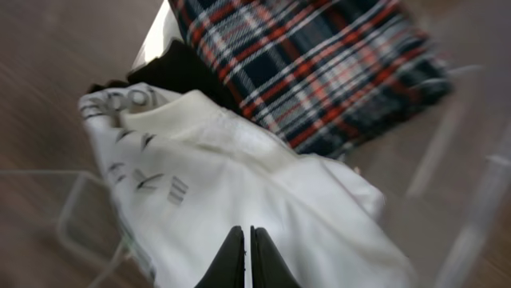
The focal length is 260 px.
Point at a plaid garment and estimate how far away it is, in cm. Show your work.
Location: (320, 65)
Edge pixels: (218, 79), (446, 79)
Size in pixels = 446 - 218 = 228 px
Actual size ≈ 14.8 cm
Depth = focal length × actual size / size in pixels = 260 × 14.8 / 228 = 16.9 cm
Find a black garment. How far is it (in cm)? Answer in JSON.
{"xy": [188, 72], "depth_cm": 20.4}
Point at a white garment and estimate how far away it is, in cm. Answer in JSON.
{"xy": [239, 176], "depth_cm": 16.6}
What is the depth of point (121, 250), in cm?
25.8
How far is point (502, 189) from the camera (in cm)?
23.4
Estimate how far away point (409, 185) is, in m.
0.240
